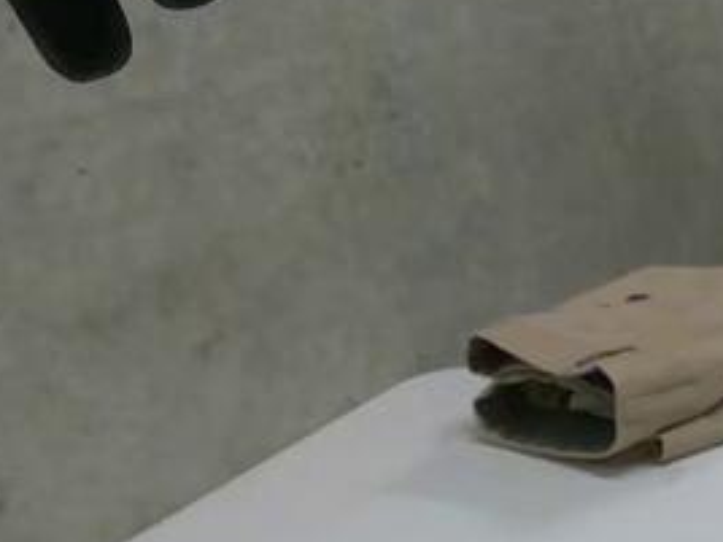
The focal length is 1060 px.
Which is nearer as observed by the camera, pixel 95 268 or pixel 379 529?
pixel 379 529

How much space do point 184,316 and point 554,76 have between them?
62.0 centimetres

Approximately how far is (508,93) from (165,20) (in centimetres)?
46.3

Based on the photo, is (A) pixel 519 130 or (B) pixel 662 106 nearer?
(A) pixel 519 130

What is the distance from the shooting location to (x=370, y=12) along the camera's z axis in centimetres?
104.3

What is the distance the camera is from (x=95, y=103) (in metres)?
0.816

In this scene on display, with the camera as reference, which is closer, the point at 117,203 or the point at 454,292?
the point at 117,203

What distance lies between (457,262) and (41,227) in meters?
0.462

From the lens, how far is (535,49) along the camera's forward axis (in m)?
1.247

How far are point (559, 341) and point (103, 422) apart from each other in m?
0.338

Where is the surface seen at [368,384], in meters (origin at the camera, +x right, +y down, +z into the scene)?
(0.008, 0.106, 0.995)

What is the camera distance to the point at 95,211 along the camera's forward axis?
807mm

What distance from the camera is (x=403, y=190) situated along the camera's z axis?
1.056 metres

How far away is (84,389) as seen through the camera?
2.572 ft

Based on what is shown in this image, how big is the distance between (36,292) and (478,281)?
50.3 cm

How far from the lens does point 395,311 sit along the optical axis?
1029 mm

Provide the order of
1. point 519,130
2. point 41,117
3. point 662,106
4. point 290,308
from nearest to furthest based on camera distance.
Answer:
1. point 41,117
2. point 290,308
3. point 519,130
4. point 662,106

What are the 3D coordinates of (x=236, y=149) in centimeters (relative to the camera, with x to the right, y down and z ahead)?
(-10.1, -10.0, 90.7)

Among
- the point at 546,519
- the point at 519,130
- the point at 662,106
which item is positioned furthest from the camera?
the point at 662,106

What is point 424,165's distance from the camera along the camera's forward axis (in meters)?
1.084

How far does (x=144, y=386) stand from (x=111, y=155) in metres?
0.175

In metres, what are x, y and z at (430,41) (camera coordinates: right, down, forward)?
(0.074, -0.237, 1.109)

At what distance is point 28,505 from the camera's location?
745mm
